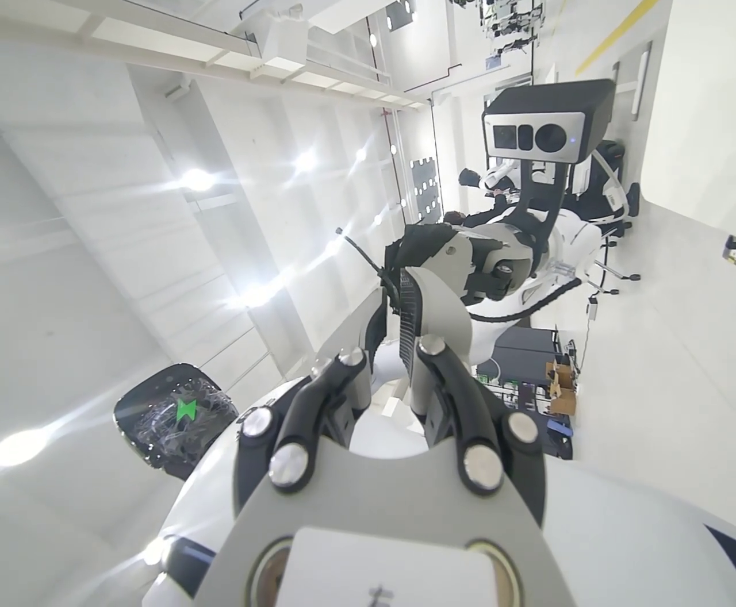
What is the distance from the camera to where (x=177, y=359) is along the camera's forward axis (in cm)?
409.1

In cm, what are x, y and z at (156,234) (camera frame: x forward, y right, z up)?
(379.6, -345.2, 72.7)

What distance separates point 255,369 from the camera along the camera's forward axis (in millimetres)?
5080

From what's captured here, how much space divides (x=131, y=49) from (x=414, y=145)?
617.2 centimetres

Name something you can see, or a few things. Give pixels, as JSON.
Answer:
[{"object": "zip tie", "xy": [357, 247]}]

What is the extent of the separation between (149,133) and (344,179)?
346.8 cm

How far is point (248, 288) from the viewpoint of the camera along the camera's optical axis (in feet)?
16.058

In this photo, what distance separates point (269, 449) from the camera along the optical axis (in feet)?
0.217

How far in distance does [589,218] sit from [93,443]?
18.845 feet

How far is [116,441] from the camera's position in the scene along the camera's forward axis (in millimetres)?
3075

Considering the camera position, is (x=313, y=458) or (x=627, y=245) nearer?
(x=313, y=458)

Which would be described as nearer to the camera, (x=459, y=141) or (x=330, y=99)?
(x=330, y=99)

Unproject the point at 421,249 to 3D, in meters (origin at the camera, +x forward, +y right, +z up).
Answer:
(0.140, 0.017, 0.018)

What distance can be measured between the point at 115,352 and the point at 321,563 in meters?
5.149

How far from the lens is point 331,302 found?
5.901 metres

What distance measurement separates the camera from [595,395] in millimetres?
2921

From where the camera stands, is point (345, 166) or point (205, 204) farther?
point (345, 166)

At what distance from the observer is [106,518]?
3.002 metres
